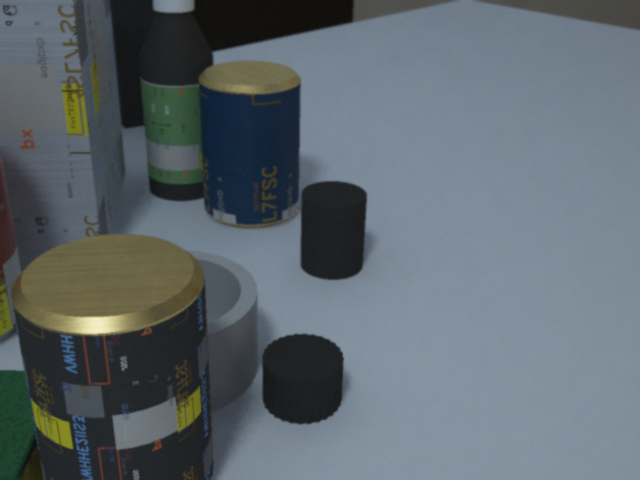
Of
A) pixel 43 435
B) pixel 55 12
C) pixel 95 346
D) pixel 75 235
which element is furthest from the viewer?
pixel 75 235

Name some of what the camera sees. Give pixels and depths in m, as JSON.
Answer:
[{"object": "bottle", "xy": [174, 100], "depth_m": 0.591}, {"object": "cap", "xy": [302, 378], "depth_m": 0.387}]

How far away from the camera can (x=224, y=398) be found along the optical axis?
405mm

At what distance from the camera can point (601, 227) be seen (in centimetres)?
60.9

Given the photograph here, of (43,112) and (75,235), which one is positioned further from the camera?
(75,235)

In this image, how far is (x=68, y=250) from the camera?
324 mm

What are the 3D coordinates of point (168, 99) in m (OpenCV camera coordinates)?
(-0.114, -0.106, 0.591)

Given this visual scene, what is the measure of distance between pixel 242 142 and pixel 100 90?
10.5cm

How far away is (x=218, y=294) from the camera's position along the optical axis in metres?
0.452

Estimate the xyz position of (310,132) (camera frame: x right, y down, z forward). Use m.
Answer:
(-0.009, -0.107, 0.783)

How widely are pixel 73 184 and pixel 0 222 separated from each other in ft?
0.262

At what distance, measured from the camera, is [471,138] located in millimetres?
780

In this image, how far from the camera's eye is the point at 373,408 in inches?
16.12

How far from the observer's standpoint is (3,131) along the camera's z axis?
48.1cm

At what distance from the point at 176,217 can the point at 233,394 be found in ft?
0.745

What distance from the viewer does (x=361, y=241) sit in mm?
525

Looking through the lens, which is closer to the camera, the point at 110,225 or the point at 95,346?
the point at 95,346

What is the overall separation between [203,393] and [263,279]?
202 millimetres
